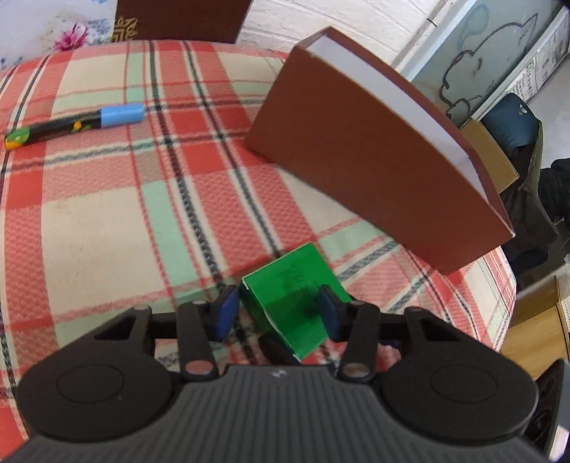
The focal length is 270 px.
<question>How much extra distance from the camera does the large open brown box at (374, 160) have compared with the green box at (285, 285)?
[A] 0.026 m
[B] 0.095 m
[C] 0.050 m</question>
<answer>C</answer>
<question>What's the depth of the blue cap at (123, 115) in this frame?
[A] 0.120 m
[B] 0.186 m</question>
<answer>B</answer>
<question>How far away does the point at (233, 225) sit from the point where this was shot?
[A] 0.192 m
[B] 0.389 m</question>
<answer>A</answer>
